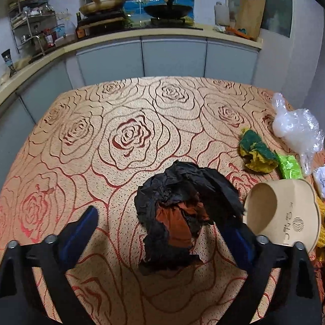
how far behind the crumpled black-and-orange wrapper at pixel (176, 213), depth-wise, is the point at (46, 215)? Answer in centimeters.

4.0 centimetres

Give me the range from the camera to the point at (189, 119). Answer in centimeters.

23.3 centimetres

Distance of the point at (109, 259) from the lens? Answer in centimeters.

11.7 centimetres

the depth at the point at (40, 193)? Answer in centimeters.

15.4 centimetres

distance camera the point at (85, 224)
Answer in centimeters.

8.2 centimetres

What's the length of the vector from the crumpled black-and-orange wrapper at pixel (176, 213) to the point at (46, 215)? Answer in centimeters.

15.6 centimetres

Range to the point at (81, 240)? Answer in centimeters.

7.5 centimetres

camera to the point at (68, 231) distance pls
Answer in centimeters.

7.0 centimetres

